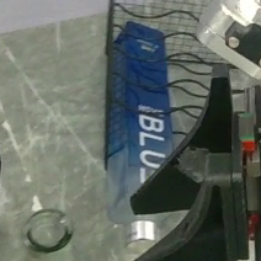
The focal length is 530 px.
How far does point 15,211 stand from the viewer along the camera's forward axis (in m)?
0.62

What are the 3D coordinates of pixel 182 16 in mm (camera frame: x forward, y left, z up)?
(848, -86, 185)

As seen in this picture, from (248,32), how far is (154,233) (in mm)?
335

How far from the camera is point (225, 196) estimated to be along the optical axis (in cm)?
24.2

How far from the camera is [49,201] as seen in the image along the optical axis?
2.055ft

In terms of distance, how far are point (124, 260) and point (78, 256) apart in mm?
50

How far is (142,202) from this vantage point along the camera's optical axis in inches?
14.87

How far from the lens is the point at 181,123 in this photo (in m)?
0.71

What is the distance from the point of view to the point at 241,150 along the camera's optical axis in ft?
0.82

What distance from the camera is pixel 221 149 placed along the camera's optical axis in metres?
0.34

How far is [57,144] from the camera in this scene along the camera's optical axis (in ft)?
2.22

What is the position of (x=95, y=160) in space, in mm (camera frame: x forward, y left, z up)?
(667, 41, -36)

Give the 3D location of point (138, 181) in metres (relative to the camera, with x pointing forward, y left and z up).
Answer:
(0.562, -0.010, -0.052)

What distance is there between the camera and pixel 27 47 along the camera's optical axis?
77.1 centimetres

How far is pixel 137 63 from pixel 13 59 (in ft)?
0.62

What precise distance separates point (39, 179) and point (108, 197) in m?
0.08
